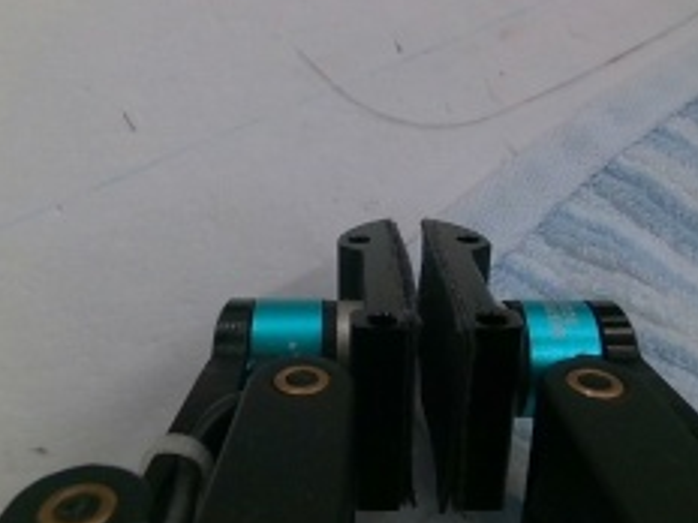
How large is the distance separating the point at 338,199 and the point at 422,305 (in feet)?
0.14

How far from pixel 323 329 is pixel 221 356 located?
13mm

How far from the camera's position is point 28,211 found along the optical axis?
119mm

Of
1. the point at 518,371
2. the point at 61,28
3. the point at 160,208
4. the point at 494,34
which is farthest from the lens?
the point at 494,34

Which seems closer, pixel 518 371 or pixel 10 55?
pixel 518 371

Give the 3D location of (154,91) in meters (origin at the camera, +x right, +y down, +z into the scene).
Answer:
(-0.042, -0.036, 0.139)

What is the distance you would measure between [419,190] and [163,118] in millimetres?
55

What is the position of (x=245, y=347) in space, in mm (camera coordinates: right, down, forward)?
(-13, 11, 83)

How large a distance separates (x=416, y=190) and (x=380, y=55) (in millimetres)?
41

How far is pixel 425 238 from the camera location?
99mm

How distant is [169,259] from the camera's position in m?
0.12

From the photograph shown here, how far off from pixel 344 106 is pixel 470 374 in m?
0.08

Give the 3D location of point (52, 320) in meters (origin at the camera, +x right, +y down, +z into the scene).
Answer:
(-0.050, 0.010, 0.109)

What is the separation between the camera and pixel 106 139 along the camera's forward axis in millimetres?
130

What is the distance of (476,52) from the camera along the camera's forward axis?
0.526ft

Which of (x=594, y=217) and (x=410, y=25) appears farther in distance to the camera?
(x=410, y=25)

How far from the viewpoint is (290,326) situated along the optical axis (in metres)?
0.08

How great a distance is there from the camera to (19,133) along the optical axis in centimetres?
12.8

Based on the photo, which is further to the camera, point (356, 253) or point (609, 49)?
point (609, 49)

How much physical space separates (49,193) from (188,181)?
26 mm

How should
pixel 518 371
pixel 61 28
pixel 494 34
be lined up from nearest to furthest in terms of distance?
pixel 518 371 → pixel 61 28 → pixel 494 34

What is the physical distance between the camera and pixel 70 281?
0.371 ft

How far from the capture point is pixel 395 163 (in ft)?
0.45
